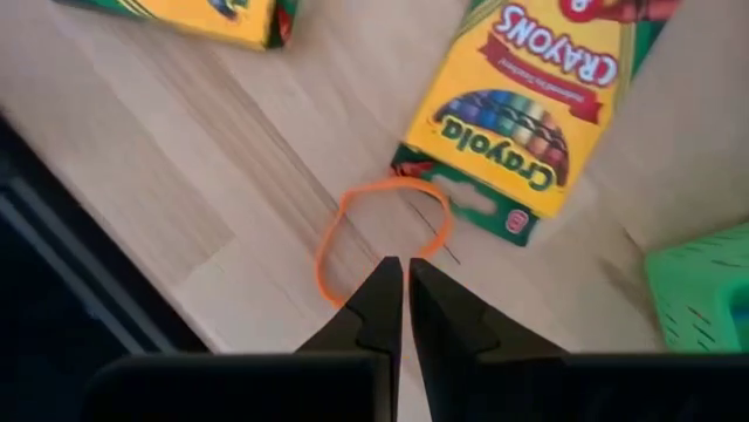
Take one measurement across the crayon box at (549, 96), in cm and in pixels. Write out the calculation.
Real size ≈ 7.0 cm
Edges: (454, 41), (605, 128)
Size in the image = sqrt((605 - 454)^2 + (128 - 41)^2) = 174 px
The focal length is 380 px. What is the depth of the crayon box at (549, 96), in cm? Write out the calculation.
Distance = focal length * real size / size in the image = 380 * 7.0 / 174 = 15.3 cm
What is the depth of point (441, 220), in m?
0.169
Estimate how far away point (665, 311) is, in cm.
15.8
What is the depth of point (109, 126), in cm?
17.1
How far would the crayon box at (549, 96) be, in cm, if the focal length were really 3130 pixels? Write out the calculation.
Distance = focal length * real size / size in the image = 3130 * 7.0 / 174 = 125.9 cm
